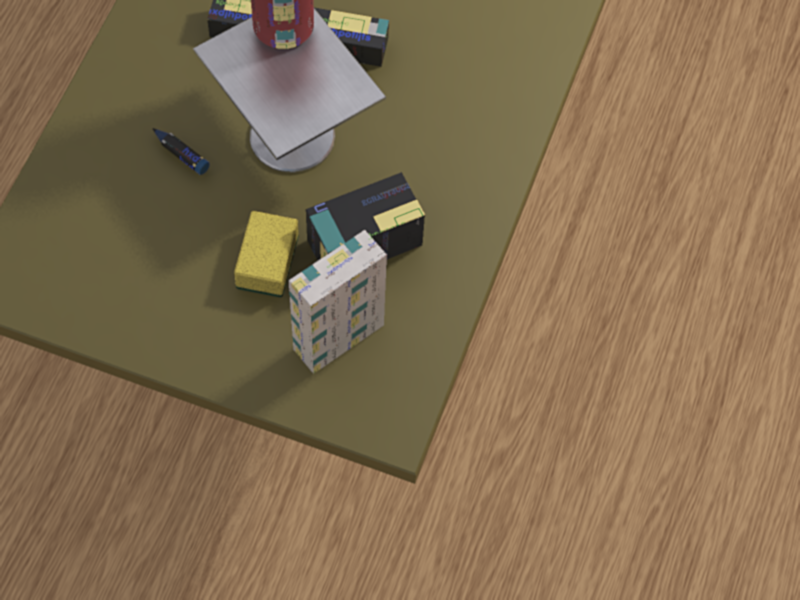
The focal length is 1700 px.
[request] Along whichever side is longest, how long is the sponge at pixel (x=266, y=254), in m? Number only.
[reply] 0.09
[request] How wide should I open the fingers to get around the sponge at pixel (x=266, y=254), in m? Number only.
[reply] 0.06
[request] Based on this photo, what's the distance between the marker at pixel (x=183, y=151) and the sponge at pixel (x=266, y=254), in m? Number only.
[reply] 0.18
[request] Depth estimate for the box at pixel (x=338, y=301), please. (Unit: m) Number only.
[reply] 1.81
